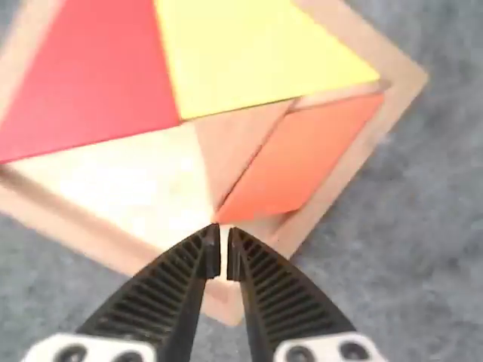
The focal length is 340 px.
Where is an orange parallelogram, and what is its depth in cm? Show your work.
Pixel: (302, 158)
Edges: (269, 133), (326, 176)
Apparent size = sqrt((326 - 269)^2 + (176 - 133)^2) = 71 px
True size ≈ 2.8 cm
Distance = focal length * true size / apparent size = 340 * 2.8 / 71 = 13.4 cm
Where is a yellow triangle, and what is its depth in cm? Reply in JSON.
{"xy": [249, 53], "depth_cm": 11.4}
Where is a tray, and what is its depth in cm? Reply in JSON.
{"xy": [400, 75], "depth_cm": 12.1}
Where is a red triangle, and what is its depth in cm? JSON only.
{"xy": [91, 75], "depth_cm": 11.2}
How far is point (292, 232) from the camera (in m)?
0.134
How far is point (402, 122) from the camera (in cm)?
13.0
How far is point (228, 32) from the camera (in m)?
0.112
